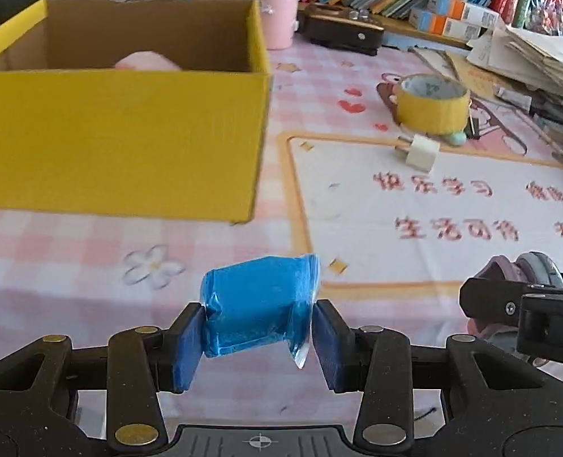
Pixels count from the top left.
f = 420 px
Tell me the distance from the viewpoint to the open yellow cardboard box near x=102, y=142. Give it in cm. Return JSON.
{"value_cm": 24.9}
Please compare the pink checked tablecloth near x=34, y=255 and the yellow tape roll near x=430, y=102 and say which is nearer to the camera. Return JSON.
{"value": "pink checked tablecloth"}
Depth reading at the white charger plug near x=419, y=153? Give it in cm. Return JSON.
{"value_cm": 39.5}
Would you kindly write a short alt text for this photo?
Black gripper holding a blue item over a cluttered table.
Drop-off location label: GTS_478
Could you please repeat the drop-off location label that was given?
GTS_478
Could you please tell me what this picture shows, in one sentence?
A black gripper holds a shiny blue item above a pink checked table cover, with a yellow box on the left and a roll of yellow tape among other items further back.
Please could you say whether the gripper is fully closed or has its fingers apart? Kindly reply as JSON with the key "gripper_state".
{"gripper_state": "fingers apart"}
